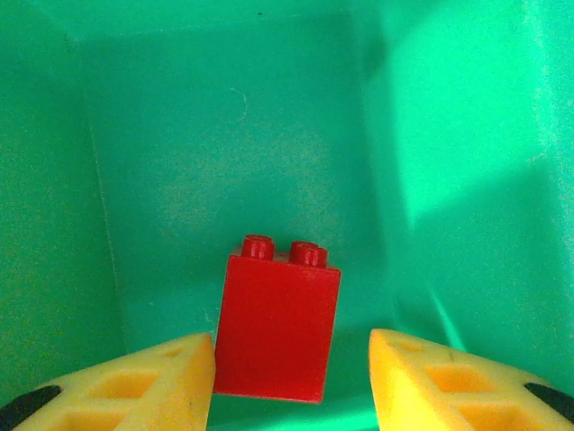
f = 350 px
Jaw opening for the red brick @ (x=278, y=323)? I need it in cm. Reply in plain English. About 3.1 cm.
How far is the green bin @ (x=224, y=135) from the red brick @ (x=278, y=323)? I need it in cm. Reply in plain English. Approximately 6.7 cm.
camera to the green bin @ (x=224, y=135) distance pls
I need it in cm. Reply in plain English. Close to 12.4 cm.
